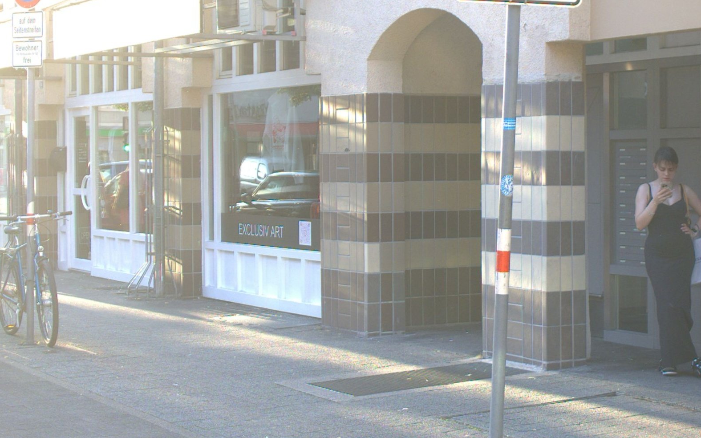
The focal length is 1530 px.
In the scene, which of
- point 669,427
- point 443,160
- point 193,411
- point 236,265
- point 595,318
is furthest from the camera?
point 236,265

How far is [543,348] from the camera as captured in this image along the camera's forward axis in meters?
10.8

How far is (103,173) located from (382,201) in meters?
7.43

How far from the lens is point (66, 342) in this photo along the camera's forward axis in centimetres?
1258

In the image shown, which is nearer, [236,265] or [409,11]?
[409,11]

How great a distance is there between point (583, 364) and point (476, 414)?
5.23 ft

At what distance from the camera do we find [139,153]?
18.5m

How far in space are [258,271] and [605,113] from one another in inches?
181

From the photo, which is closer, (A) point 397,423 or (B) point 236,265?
(A) point 397,423

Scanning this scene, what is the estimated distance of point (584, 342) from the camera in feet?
35.3

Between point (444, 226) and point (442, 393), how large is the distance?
329cm

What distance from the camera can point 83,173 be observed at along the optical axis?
20240mm

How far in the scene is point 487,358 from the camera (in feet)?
38.9

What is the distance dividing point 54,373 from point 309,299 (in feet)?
11.5

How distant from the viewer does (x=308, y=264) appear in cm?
1455

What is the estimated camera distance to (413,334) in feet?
42.4

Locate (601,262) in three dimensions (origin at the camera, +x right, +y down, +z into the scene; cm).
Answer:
(189, 33, 1148)

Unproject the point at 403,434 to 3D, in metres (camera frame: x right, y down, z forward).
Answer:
(0.31, 1.24, 8.85)

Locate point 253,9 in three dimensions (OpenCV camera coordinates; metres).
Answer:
(-0.88, -1.89, 13.82)

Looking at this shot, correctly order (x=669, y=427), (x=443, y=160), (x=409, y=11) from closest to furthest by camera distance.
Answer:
(x=669, y=427), (x=409, y=11), (x=443, y=160)

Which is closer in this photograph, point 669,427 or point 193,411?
point 669,427

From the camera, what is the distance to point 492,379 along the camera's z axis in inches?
426

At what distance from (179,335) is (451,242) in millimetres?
2576
